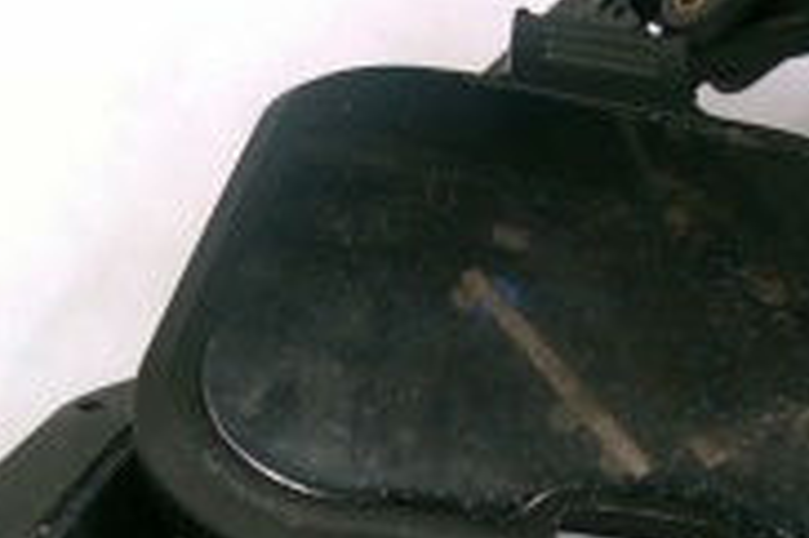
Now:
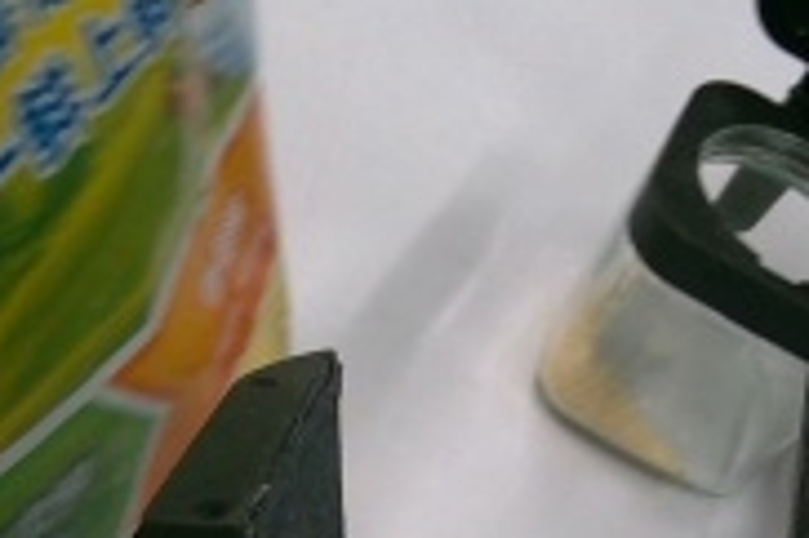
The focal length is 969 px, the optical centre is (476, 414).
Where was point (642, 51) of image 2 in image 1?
[359, 17]
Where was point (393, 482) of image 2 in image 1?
out of view
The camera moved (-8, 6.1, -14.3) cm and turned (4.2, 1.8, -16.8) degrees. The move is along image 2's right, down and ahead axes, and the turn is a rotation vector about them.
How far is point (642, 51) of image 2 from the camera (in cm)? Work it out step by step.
Same point in image 1: (359, 17)
Lens distortion: small
Corrected for the turn = (359, 17) rotated by (-4.2, -1.8, 16.8) degrees = (439, 75)
Disparity in x = 439 - 642 = -203 px
Pixels from centre = 439 - 476 = -37 px
Depth = (focal length * move right - pixels from centre * move ahead) / disparity = (969 * (-8) - (-37) * (-14.3)) / (-203) = (-7752 - 529.1) / (-203) = -8281.1 / (-203) = 40.8 cm
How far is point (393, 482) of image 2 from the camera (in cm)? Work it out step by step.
Same point in image 1: out of view, so can't triangulate
Depth by eye: about 25.8 cm
